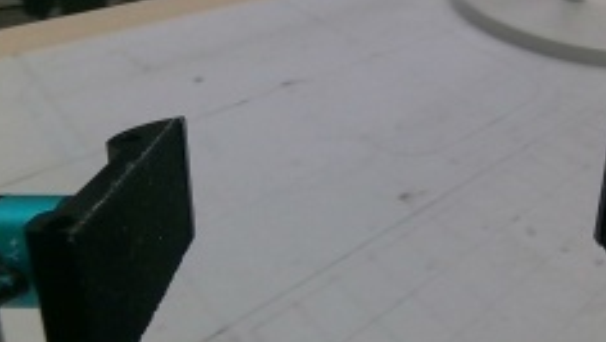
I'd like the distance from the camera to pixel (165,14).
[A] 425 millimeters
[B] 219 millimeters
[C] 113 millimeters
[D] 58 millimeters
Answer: A
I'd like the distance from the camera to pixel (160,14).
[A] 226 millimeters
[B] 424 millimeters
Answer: B
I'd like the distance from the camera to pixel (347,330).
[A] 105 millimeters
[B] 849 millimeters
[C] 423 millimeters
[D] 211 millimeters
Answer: D
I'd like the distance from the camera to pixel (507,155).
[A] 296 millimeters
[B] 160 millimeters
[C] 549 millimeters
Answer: A
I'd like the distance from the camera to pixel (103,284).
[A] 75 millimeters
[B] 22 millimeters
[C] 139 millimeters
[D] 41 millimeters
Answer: A
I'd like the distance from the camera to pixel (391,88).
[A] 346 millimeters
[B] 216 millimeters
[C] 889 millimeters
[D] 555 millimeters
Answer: A
